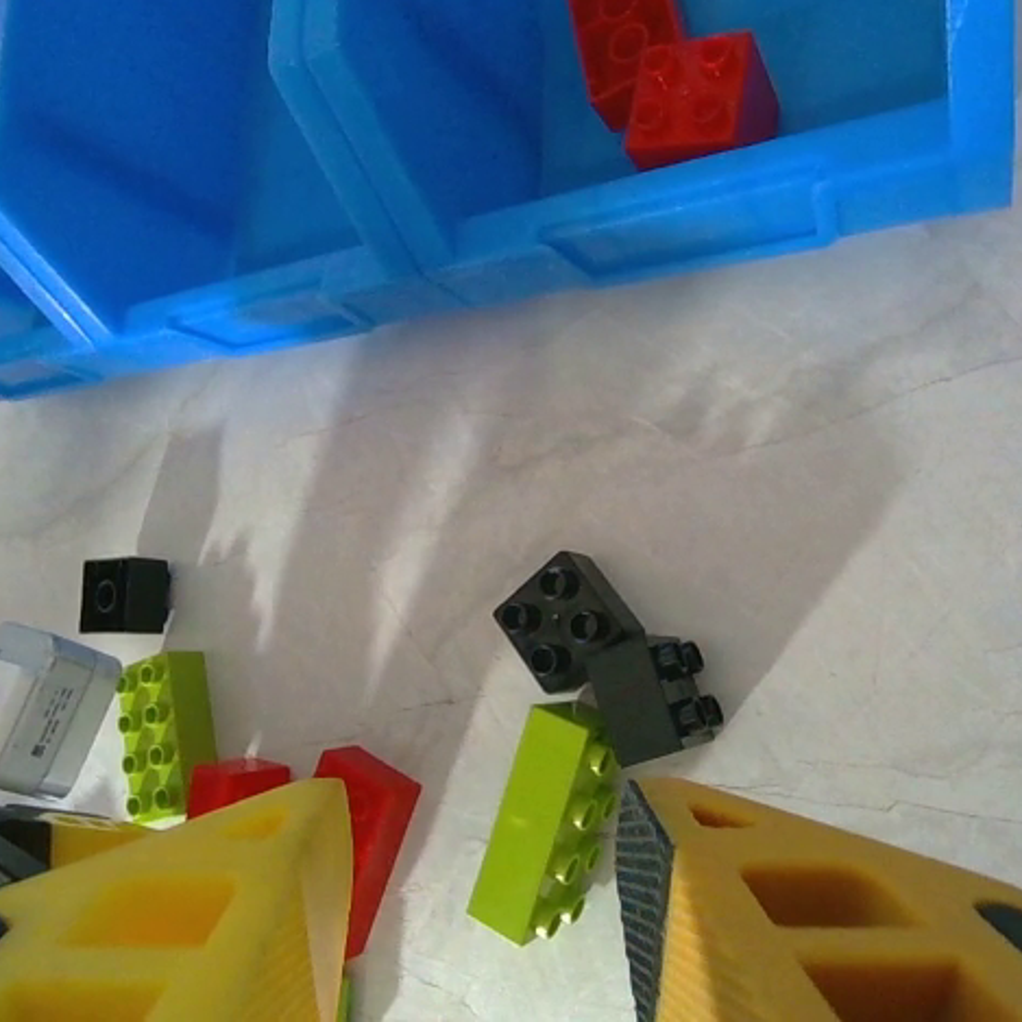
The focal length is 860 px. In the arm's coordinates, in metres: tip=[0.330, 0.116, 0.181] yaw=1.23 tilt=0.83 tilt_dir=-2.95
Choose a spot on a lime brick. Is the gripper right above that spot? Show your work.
Lime brick: pixel (561, 798)
Where the gripper would land: (782, 747)
Error right in the image ≈ -0.054 m
Error up in the image ≈ -0.013 m
Image right, in the arm's axes = (cos(yaw), sin(yaw)) = (cos(1.23), sin(1.23)) = (0.334, 0.942)
Image up, in the arm's axes = (-sin(yaw), cos(yaw)) = (-0.942, 0.334)
Move = error right · image right + error up · image up = -0.054 · (0.334, 0.942) + (-0.013) · (-0.942, 0.334) = (-0.006, -0.055) m
Target = tip + move = (0.330, 0.116) + (-0.006, -0.055) = (0.324, 0.061) m
Distance to move = √((-0.006)² + (-0.055)²) = 0.055 m
Lined up (within 0.02 m)? 0.055 ≥ 0.02, so no
